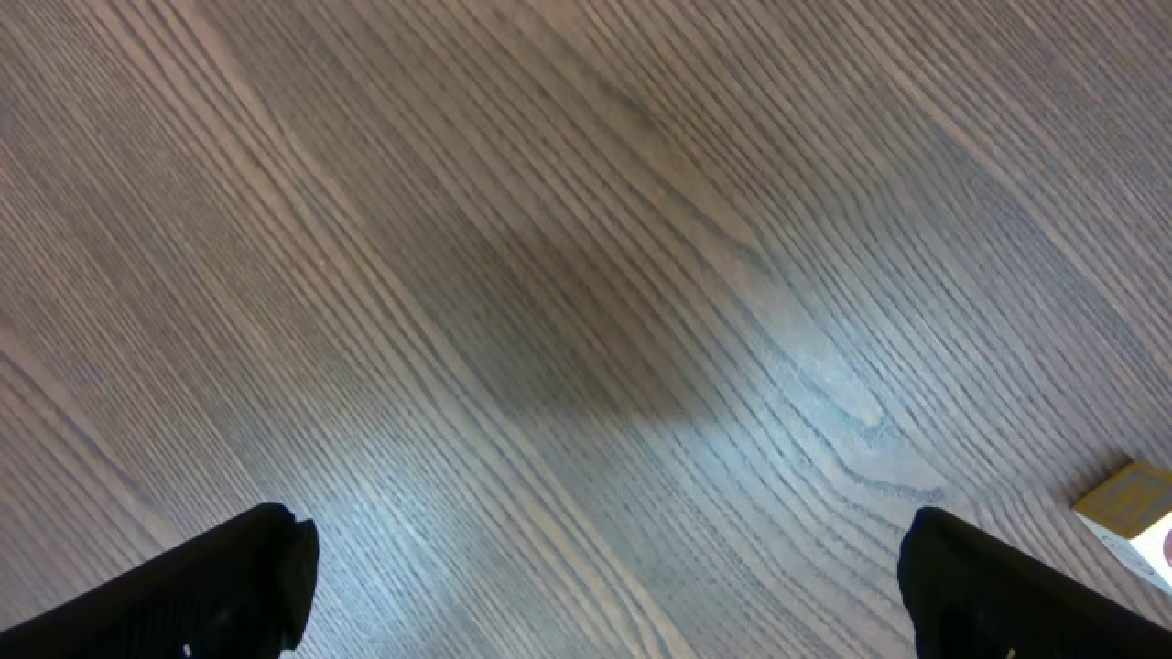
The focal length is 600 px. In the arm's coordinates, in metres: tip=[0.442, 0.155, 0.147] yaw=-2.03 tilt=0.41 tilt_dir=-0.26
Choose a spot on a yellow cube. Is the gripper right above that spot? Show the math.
Yellow cube: at (1125, 509)
Going straight down, the gripper lands at: (616, 390)
Error right in the image ≈ 0.182 m
Error up in the image ≈ -0.035 m
Image right, in the arm's axes = (cos(yaw), sin(yaw)) = (cos(-2.03), sin(-2.03)) = (-0.443, -0.896)
Image up, in the arm's axes = (-sin(yaw), cos(yaw)) = (0.896, -0.443)
Move = error right * image right + error up * image up = 0.182 * (-0.443, -0.896) + (-0.035) * (0.896, -0.443) = (-0.112, -0.148) m
Target = tip + move = (0.442, 0.155) + (-0.112, -0.148) = (0.330, 0.007) m
Length of the move = sqrt((-0.112)^2 + (-0.148)^2) = 0.186 m
Lined up (within 0.02 m)? 0.186 >= 0.02, so no
